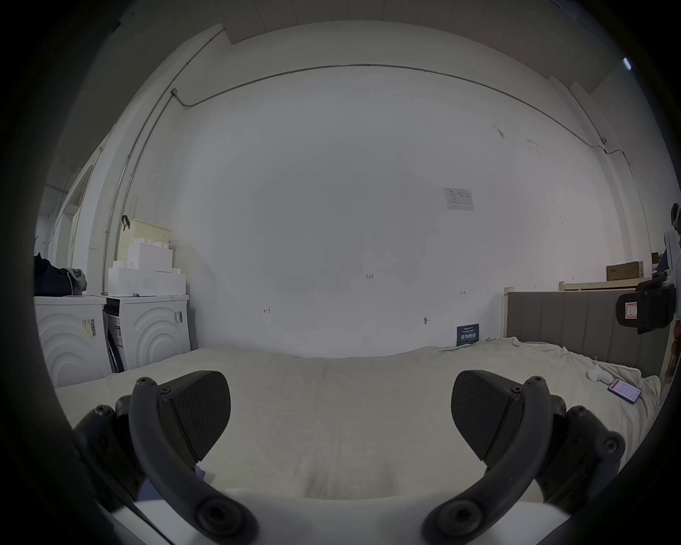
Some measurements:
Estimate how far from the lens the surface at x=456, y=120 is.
I'd say 4.0 feet.
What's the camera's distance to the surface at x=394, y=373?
It's about 2.6 feet away.
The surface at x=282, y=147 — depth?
The surface at x=282, y=147 sits about 4.3 feet away.
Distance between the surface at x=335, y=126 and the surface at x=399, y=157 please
Roughly 1.8 feet in a straight line.
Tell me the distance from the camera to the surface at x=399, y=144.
4.1 feet from the camera.
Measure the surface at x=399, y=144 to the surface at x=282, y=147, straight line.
I'd say 2.9 feet.
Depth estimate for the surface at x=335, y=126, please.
About 4.2 feet.
